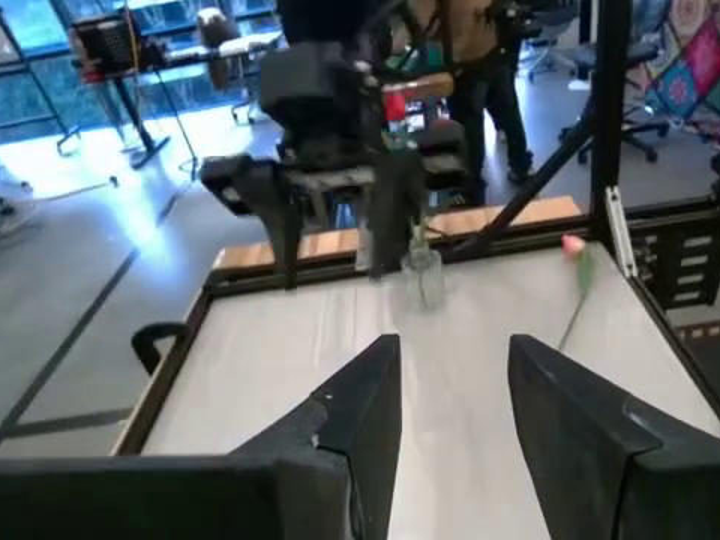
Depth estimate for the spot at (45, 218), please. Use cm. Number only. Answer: 378.4
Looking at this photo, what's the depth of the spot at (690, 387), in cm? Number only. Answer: 54.7
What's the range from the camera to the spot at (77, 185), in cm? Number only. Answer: 412.2
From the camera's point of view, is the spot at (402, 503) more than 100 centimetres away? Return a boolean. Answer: False
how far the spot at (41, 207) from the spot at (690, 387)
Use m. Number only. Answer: 4.483
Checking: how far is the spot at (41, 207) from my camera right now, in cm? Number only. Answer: 397.0
